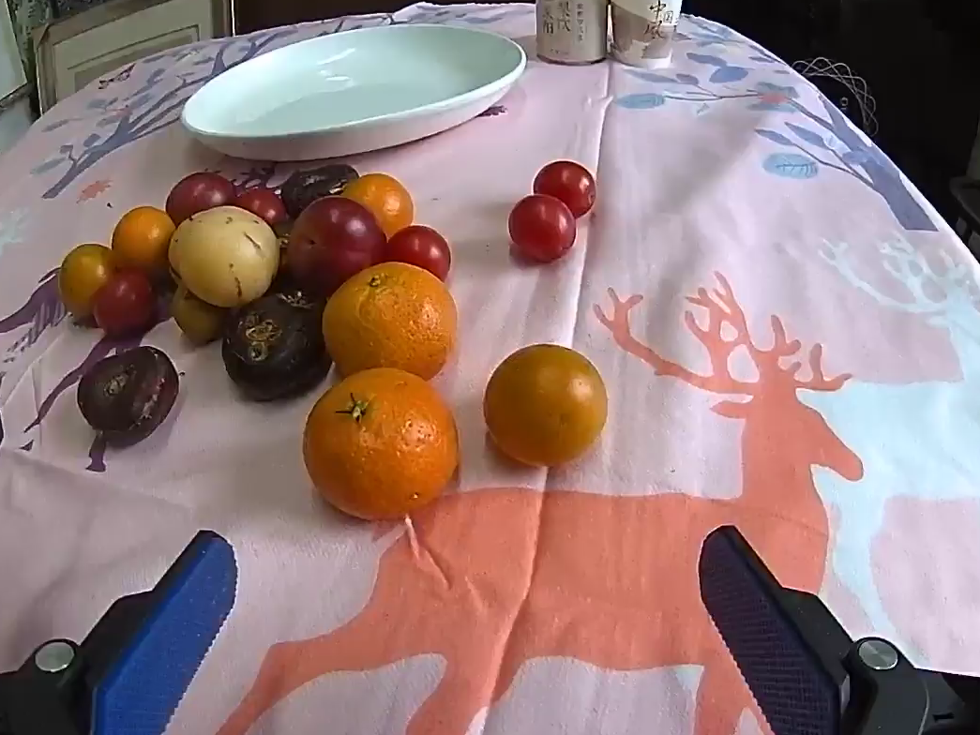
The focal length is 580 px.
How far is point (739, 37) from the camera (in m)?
0.51
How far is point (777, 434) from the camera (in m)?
0.18
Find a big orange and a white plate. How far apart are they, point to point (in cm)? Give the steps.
Big orange: pixel (381, 433), depth ≈ 15.2 cm
White plate: pixel (360, 90), depth ≈ 42.0 cm
Difference in the image plane ≈ 25.1 cm
Depth difference = 42.0 - 15.2 = 26.8 cm
Total distance = sqrt(difference in the image plane^2 + depth difference^2) = sqrt(25.1^2 + 26.8^2) = 36.7 cm
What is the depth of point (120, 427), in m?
0.18
